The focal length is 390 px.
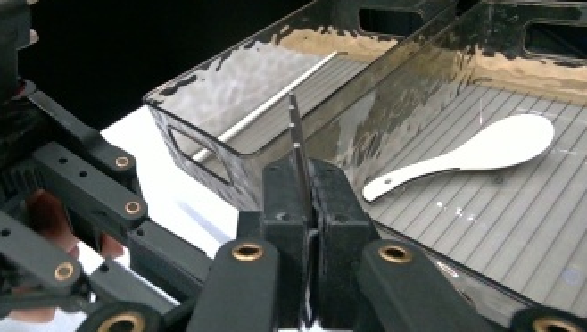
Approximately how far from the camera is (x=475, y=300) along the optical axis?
0.157 m

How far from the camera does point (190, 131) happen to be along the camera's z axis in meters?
0.283

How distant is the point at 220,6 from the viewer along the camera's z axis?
1.159m

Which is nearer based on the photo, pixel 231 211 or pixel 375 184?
pixel 375 184

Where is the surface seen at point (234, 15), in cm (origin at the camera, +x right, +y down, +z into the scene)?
(-18.8, -47.8, 121.1)

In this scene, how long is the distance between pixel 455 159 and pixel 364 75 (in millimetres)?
88

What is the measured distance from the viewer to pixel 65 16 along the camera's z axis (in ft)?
2.758

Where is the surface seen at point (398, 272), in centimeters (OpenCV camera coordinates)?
(1.7, 1.8, 6.6)

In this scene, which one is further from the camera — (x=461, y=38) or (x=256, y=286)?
(x=461, y=38)

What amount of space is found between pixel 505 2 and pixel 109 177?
340mm

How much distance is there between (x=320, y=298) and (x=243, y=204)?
22.0cm

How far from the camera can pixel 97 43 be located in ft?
2.988

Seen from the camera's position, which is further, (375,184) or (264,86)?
(264,86)

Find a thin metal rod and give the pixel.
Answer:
(288,88)

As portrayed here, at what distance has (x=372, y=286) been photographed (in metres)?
0.067

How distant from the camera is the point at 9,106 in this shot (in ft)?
0.468

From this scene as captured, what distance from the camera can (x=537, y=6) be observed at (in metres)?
0.319

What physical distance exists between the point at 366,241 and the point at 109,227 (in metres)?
0.104
